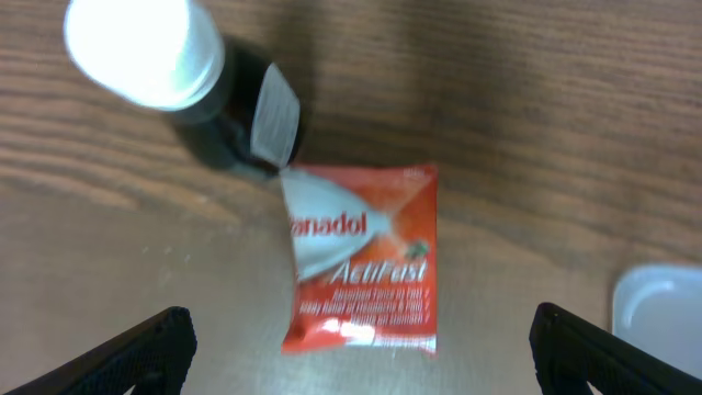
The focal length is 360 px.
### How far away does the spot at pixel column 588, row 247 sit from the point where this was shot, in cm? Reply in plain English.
Measured from the camera, the spot at pixel column 588, row 247 is 17.9 cm away.

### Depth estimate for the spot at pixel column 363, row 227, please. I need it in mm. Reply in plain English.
The spot at pixel column 363, row 227 appears at a camera distance of 150 mm.

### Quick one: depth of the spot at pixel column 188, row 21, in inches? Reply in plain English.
Relative to the camera, the spot at pixel column 188, row 21 sits at a depth of 3.3 in.

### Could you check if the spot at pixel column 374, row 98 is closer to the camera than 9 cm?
no

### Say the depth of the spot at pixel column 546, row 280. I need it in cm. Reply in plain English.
The spot at pixel column 546, row 280 sits 17.9 cm from the camera.

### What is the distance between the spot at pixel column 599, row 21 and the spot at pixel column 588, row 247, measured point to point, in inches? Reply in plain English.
Between the spot at pixel column 599, row 21 and the spot at pixel column 588, row 247, the distance is 4.7 in.

